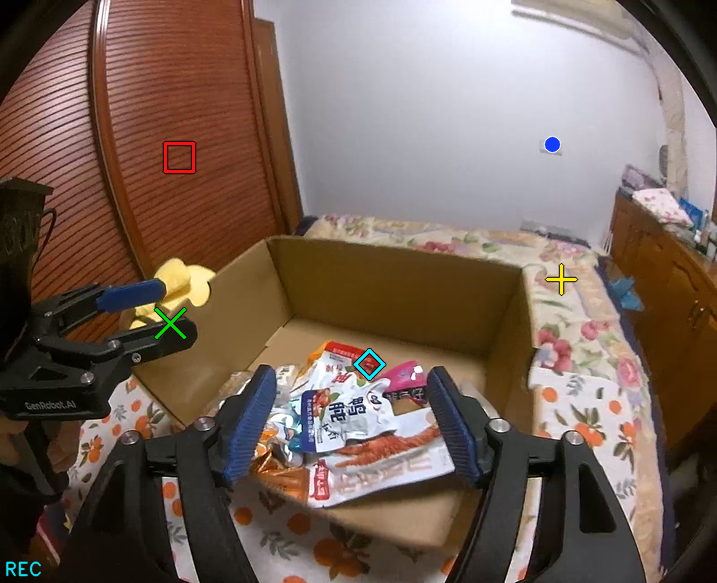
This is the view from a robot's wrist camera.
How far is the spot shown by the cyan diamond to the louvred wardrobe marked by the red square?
90.5 centimeters

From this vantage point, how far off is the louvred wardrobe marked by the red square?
70.5 centimeters

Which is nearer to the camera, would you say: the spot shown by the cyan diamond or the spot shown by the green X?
The spot shown by the green X

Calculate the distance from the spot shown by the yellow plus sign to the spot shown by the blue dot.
115.9 centimeters

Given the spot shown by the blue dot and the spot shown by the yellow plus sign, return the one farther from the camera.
The spot shown by the blue dot

